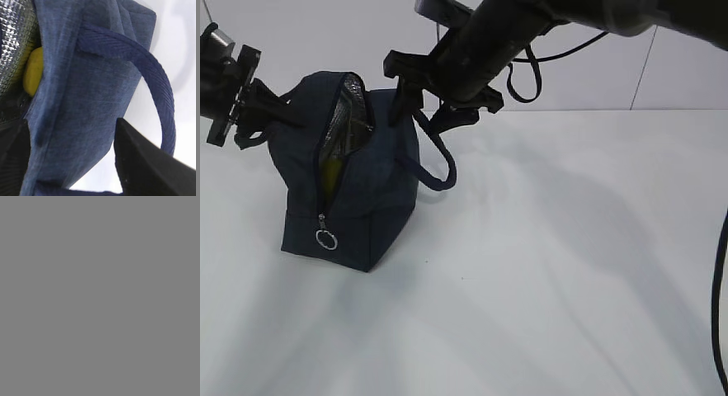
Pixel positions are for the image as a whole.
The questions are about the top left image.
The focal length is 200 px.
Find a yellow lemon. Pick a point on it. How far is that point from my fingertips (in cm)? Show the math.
Where the fingertips would meet: pixel (70, 132), depth ≈ 12.1 cm
Yellow lemon: pixel (34, 71), depth ≈ 23.2 cm
Ahead = object depth - fingertip depth = 23.2 - 12.1 = 11.1 cm
Right of the fingertips ≈ -4.3 cm
Down from the fingertips ≈ -4.7 cm
Total distance = sqrt(ahead^2 + right^2 + down^2) = sqrt(11.1^2 + (-4.3)^2 + (-4.7)^2) = 12.8 cm
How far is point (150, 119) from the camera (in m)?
0.264
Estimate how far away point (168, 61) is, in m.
0.260
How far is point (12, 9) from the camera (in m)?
0.188
